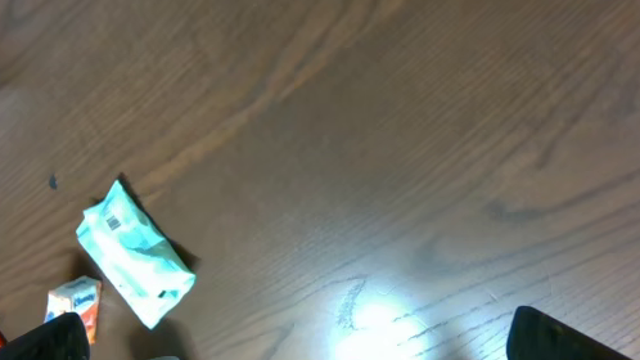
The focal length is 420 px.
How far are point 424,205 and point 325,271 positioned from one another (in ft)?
0.360

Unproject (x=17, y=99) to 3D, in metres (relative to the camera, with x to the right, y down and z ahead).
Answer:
(-0.324, -0.086, 0.425)

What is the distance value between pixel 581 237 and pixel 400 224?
0.147 meters

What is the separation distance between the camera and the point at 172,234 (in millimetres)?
413

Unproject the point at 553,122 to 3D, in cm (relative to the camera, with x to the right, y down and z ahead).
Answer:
(18.8, -4.6, 35.2)

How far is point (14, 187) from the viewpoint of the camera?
43.6cm

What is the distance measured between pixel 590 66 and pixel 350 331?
0.301 meters

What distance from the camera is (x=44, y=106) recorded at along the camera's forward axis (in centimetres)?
42.1

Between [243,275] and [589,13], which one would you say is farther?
[243,275]

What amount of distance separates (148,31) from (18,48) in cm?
15.3

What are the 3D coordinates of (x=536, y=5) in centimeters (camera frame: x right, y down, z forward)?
(17.1, -13.8, 34.6)

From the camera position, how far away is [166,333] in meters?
0.426

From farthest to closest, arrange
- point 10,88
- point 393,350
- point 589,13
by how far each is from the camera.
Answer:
point 10,88
point 393,350
point 589,13

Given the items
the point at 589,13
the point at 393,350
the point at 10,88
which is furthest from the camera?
the point at 10,88

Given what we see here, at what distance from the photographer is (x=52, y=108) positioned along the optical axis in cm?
41.9

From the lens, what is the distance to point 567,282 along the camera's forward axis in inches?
14.28

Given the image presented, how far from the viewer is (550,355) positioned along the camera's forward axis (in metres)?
0.082

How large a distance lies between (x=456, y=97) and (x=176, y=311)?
0.341 metres

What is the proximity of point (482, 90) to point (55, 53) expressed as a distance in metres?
0.413

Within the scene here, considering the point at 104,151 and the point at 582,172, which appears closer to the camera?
the point at 582,172

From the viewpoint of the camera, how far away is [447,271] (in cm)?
37.6

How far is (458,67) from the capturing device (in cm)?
35.9
